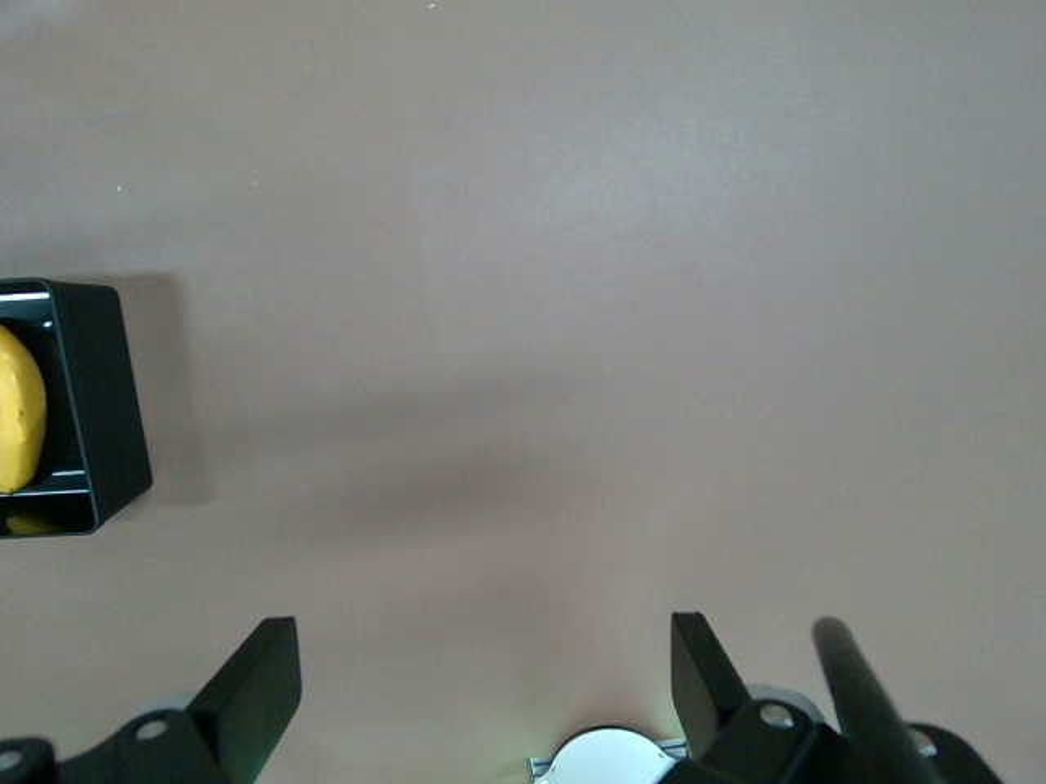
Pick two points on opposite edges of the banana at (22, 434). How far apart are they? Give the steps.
Physical size ≈ 14.4 cm
Opposite edges: (22, 345), (22, 487)
Size in pixels = 487 - 345 = 142 px
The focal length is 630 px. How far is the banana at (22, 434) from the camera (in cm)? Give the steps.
Depth = focal length * physical size / size in pixels = 630 * 14.4 / 142 = 63.9 cm
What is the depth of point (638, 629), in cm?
70.2
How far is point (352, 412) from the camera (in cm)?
66.8
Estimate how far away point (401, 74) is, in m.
0.600
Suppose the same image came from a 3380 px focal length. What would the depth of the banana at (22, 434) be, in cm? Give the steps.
Depth = focal length * physical size / size in pixels = 3380 * 14.4 / 142 = 342.8 cm
